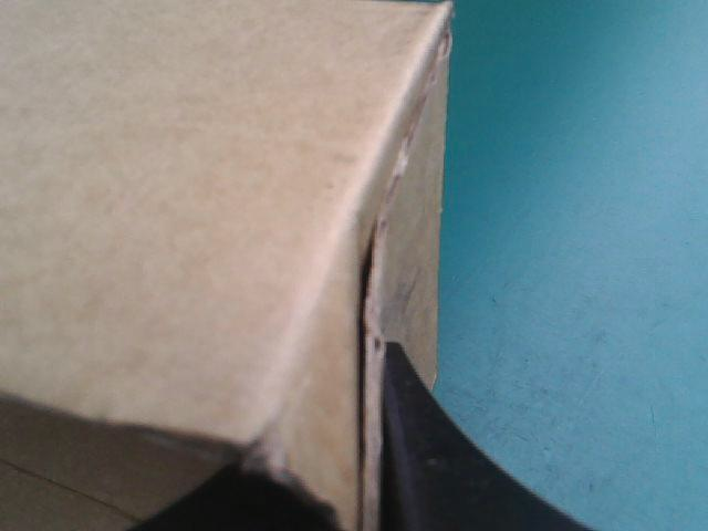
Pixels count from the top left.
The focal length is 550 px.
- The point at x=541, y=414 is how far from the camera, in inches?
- Its depth is about 9.4 inches.
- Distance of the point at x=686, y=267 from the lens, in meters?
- 0.267 meters or so.
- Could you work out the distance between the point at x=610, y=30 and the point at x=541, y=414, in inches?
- About 10.6 inches.
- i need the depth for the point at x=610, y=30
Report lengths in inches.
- It's about 14.5 inches away.
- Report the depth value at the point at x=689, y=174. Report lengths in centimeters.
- I'd say 29.6 centimeters.
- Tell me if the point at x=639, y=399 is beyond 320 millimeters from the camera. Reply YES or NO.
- NO
